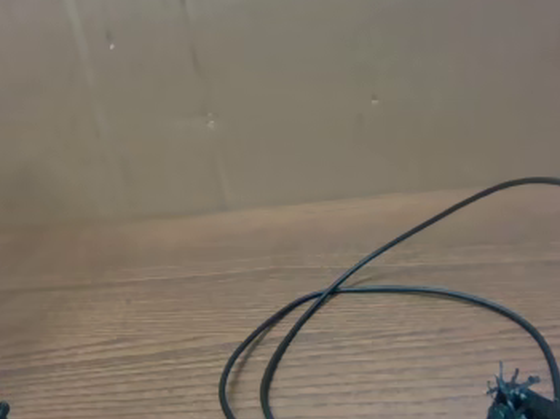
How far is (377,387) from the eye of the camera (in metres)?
0.354

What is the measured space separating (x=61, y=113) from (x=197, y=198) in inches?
7.99

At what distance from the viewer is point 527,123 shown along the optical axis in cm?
57.9

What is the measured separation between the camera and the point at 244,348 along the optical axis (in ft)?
1.338

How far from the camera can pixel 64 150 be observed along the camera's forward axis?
2.165 feet

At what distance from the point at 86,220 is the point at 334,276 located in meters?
0.385

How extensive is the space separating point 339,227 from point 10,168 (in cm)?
45.2

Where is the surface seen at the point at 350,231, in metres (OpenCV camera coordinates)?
(0.073, 0.024, 0.560)

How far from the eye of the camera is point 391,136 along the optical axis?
0.603 m

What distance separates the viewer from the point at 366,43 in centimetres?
56.6

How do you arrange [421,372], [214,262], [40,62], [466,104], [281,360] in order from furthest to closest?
[40,62], [466,104], [214,262], [281,360], [421,372]

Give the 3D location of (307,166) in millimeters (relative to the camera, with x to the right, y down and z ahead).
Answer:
(31, -52, 630)

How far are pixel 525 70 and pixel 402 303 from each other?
0.971 feet

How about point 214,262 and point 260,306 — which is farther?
point 214,262

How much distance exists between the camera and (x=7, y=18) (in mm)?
599

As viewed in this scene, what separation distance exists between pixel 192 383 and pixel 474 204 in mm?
358

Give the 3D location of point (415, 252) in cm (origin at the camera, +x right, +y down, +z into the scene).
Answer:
(12.8, 4.1, 50.4)

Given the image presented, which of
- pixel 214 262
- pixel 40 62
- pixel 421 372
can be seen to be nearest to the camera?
pixel 421 372

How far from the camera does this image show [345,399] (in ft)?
1.143

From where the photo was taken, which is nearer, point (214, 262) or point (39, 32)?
point (214, 262)

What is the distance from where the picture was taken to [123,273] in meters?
0.552

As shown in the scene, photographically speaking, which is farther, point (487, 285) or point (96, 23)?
point (96, 23)

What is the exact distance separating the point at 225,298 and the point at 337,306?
0.106 m
